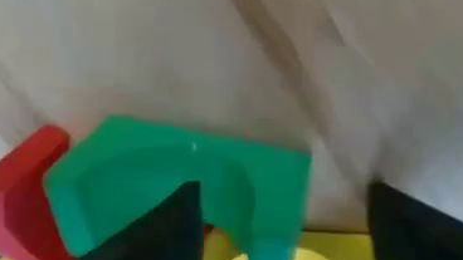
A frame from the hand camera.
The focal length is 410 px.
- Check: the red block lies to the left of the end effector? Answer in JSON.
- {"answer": true}
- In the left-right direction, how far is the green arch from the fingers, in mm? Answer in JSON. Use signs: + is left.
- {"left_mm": 41}
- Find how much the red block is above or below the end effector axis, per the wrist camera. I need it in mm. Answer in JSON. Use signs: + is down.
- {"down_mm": 4}
